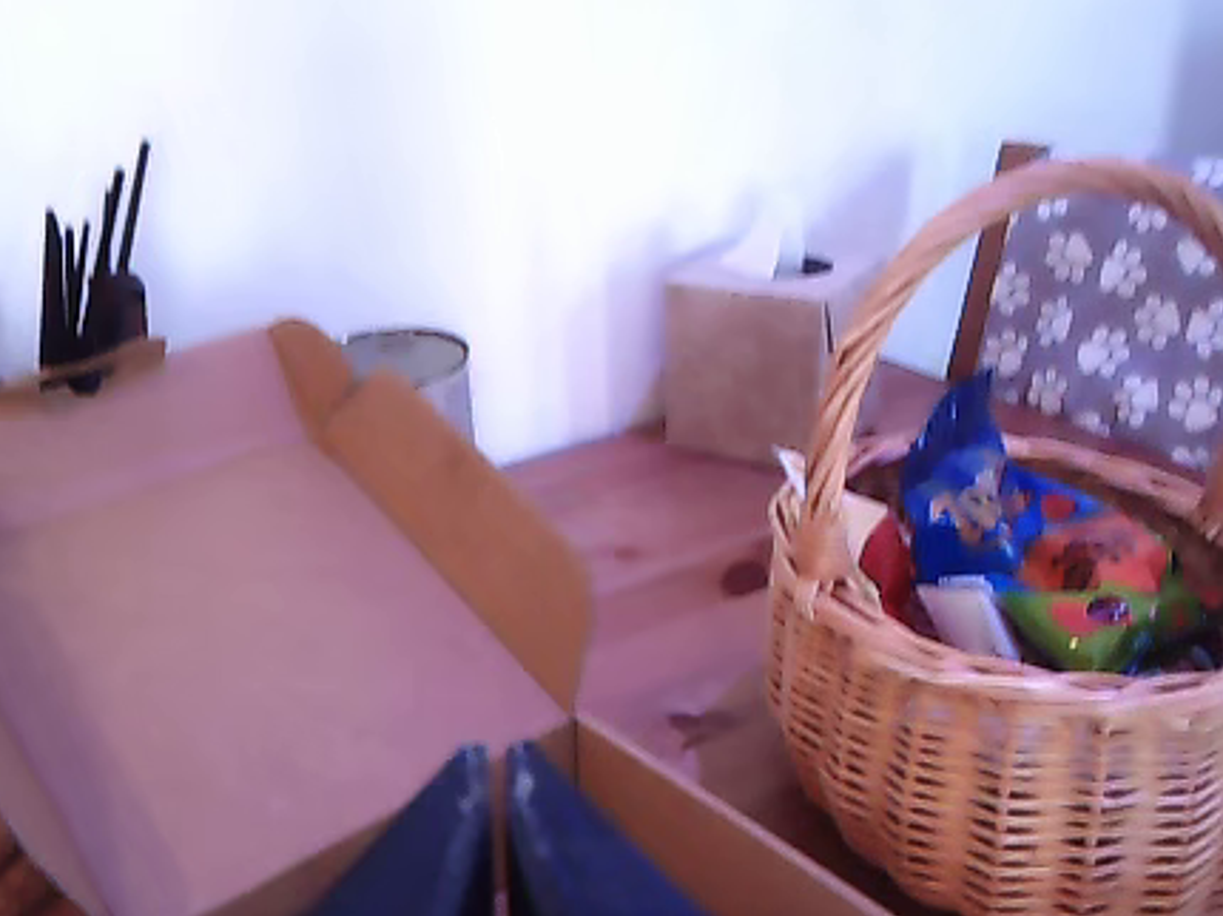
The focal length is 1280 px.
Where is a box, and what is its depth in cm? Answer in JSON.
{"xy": [752, 339], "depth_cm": 81.8}
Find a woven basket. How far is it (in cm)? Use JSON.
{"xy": [1087, 815], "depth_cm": 41.5}
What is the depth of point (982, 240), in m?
0.92
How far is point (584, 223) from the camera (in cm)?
84.3
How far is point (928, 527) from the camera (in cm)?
50.5
